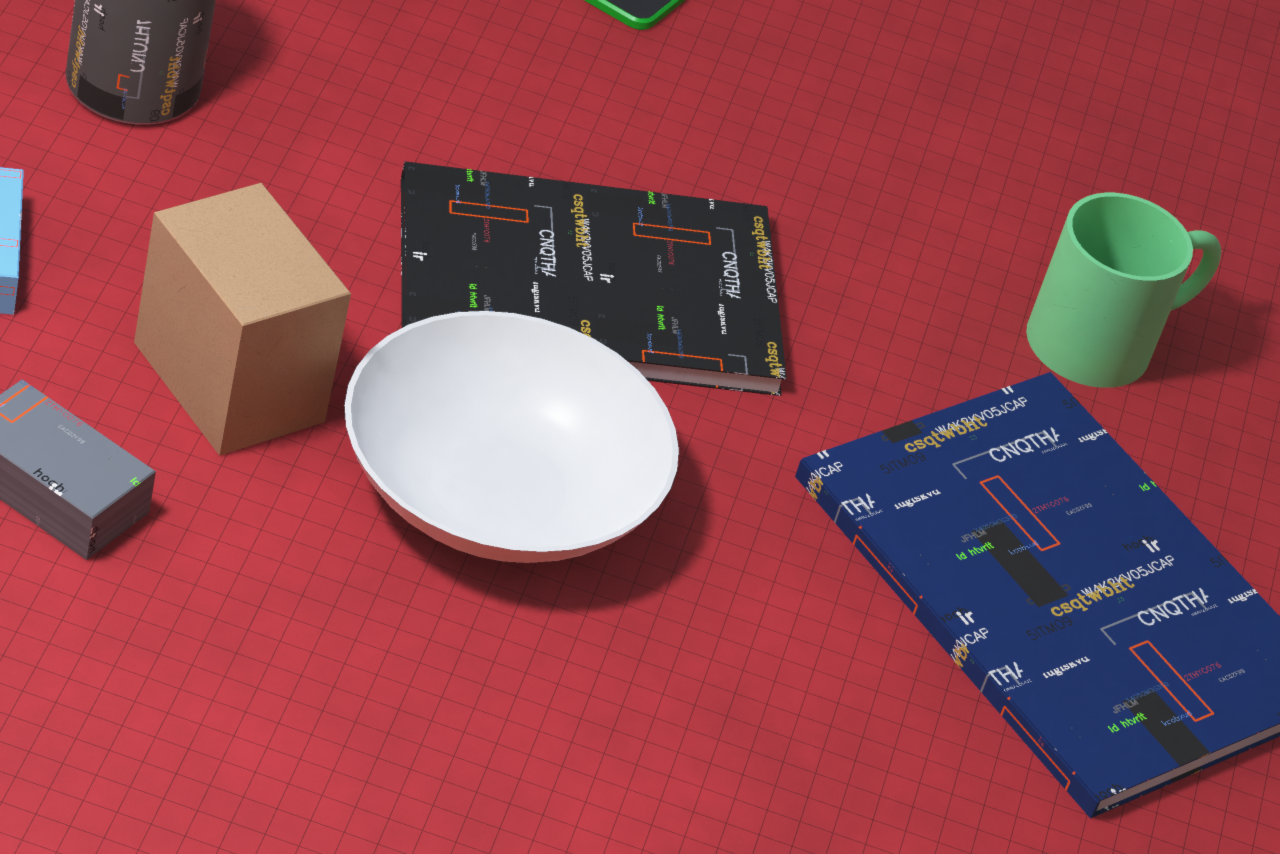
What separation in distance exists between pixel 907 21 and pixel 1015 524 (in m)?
0.429

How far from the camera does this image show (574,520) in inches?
74.47

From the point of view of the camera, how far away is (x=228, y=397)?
185.3 cm

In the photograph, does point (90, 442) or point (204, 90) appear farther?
point (204, 90)

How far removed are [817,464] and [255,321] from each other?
0.310 metres

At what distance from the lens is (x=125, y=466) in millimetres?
1819

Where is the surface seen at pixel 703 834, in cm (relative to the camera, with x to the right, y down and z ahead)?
(3.0, 19.1, 176.8)

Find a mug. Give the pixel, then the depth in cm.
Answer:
(1115, 288), 200.4 cm

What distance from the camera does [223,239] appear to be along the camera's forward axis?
73.18 inches

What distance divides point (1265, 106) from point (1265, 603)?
43.8cm

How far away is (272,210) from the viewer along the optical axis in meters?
1.881

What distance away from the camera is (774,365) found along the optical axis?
1992mm

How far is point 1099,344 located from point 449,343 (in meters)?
0.360

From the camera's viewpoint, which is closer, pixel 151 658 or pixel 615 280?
pixel 151 658

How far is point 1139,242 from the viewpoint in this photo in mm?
2063

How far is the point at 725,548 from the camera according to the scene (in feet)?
6.254

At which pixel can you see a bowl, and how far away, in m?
[510, 435], 1.927 m

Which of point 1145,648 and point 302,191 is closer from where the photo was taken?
point 1145,648

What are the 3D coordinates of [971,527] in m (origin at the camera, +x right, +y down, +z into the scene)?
(0.170, 0.051, 1.934)
